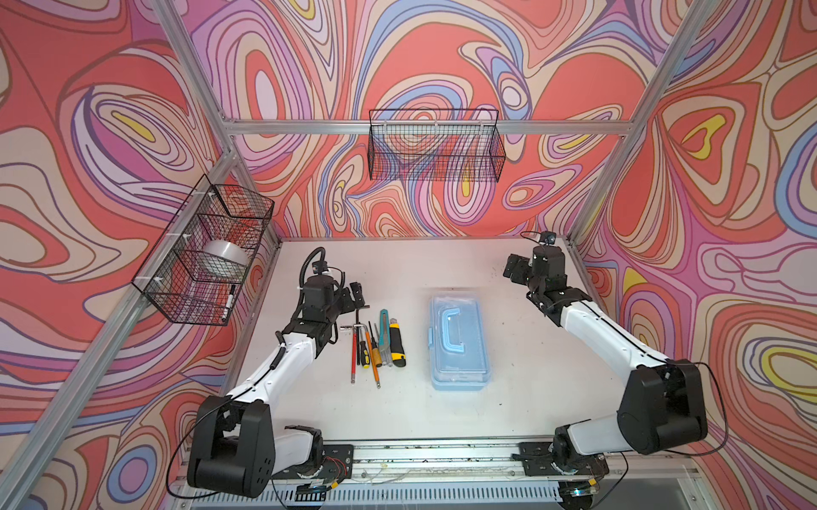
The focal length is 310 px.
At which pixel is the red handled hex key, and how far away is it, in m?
(354, 342), 0.941 m
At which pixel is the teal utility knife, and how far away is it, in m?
(384, 321), 0.984 m
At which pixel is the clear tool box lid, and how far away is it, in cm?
(458, 343), 81.5 cm
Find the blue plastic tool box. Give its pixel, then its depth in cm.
(458, 347), 81.1 cm
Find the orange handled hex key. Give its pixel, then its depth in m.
(366, 331), 0.971 m
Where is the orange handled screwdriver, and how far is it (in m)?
(377, 351), 0.907 m
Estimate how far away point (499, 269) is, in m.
1.146
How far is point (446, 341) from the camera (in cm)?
82.2
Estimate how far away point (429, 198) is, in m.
1.155
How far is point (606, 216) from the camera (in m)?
1.081
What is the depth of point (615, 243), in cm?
102.6
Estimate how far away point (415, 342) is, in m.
0.952
